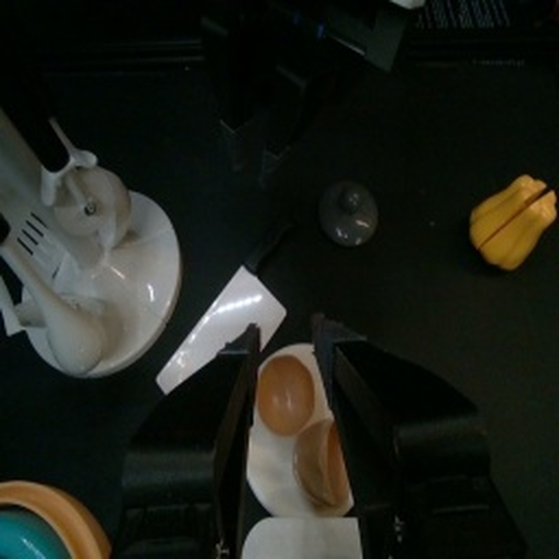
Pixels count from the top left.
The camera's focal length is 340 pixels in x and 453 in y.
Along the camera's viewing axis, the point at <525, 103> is 37.8 centimetres out.
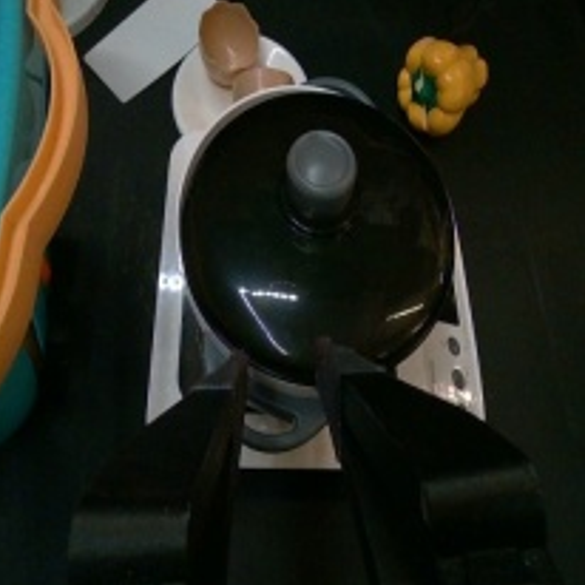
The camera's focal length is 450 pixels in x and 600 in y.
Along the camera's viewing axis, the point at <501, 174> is 32.7 centimetres out.
